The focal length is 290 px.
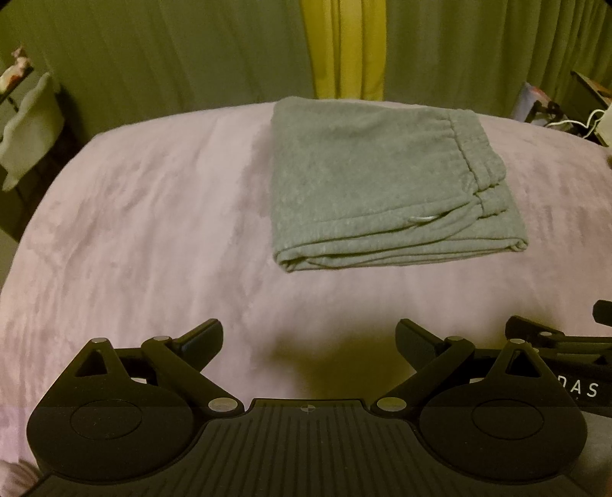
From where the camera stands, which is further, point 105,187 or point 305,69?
point 305,69

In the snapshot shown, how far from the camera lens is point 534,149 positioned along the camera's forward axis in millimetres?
395

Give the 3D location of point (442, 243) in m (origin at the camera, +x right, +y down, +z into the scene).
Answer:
(0.156, -0.013, 0.301)

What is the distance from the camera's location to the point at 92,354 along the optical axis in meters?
0.07

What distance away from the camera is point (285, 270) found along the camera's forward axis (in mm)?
320

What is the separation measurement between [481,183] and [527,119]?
976 millimetres

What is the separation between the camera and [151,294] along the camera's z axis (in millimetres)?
318

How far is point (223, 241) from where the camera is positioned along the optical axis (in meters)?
0.34

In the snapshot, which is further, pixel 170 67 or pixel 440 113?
pixel 170 67

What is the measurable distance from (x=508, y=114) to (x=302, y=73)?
103.6 cm

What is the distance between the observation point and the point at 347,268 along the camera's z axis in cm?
31.9

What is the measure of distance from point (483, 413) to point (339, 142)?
1.116ft

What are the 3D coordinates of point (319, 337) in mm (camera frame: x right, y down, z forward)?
(13, 85, 286)

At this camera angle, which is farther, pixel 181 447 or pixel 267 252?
pixel 267 252

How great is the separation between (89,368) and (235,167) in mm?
371

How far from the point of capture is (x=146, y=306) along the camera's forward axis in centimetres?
31.1

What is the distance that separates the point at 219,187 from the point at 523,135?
59.4cm

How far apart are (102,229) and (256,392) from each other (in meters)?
0.35

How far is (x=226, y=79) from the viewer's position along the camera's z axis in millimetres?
1018

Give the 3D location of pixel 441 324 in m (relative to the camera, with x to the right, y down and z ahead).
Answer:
(0.148, 0.077, 0.283)

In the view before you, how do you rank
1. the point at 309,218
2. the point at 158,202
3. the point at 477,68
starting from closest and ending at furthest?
1. the point at 309,218
2. the point at 158,202
3. the point at 477,68

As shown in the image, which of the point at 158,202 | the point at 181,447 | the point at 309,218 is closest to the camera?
the point at 181,447

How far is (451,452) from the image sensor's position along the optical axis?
0.04 meters
